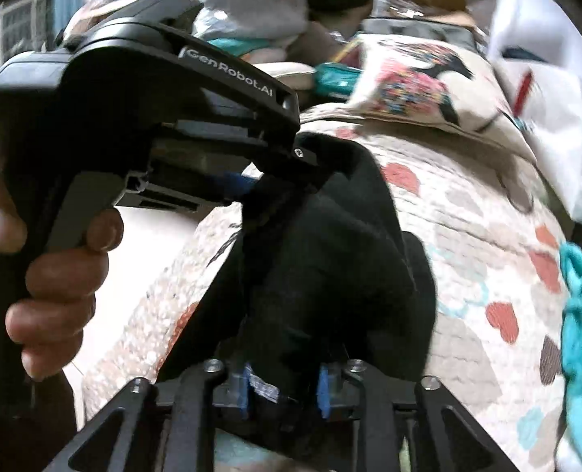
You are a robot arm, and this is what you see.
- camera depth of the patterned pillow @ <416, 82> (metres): 0.34
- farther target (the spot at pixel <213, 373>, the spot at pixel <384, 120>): spot at pixel <384, 120>
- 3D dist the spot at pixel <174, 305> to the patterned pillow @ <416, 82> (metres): 0.49
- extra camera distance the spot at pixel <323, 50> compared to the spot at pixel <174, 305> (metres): 0.43
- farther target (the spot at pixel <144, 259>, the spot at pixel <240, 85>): spot at pixel <144, 259>
